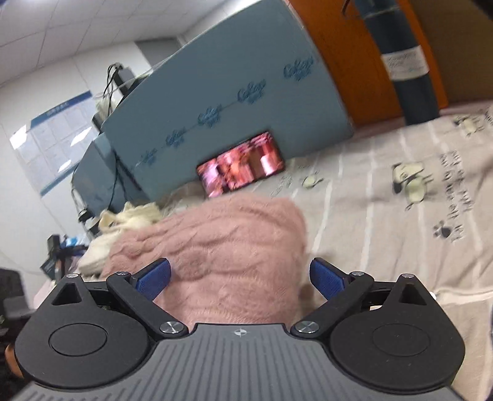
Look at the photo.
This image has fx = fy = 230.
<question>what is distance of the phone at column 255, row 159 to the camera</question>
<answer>Somewhere near 39.2 cm.</answer>
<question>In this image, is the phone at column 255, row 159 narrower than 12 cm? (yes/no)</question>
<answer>Yes</answer>
